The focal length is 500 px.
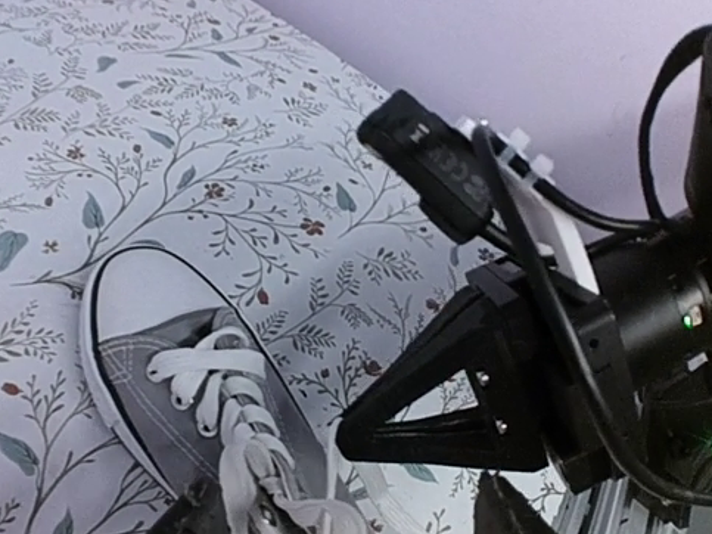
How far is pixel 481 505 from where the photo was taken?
9.3 centimetres

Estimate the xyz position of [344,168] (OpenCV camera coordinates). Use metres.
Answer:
(-0.010, -0.084, 0.426)

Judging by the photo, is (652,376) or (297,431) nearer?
(652,376)

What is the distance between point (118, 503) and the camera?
7.62 inches

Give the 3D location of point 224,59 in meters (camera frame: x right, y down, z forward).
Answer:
(-0.133, -0.209, 0.467)

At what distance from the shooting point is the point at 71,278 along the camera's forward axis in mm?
254

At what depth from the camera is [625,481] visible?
1.062ft

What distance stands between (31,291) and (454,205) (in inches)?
8.90

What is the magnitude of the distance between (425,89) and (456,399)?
16.10 inches

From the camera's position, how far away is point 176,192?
329 millimetres

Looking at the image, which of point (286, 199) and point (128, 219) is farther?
point (286, 199)

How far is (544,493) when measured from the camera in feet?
0.96

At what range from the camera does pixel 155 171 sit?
0.33 metres

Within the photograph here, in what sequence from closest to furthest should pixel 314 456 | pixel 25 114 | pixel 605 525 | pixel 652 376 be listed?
1. pixel 652 376
2. pixel 314 456
3. pixel 605 525
4. pixel 25 114

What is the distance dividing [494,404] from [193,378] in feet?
0.38

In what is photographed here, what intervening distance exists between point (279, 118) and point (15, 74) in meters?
0.24

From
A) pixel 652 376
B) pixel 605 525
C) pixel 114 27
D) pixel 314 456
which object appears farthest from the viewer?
pixel 114 27

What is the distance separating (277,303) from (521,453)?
18.2 cm

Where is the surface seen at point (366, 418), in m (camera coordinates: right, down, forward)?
(0.004, 0.056, 0.181)

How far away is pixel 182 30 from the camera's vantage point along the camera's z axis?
1.565 ft

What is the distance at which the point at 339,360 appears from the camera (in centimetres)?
29.9

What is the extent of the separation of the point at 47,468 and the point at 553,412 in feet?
0.70

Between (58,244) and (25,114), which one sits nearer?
(58,244)
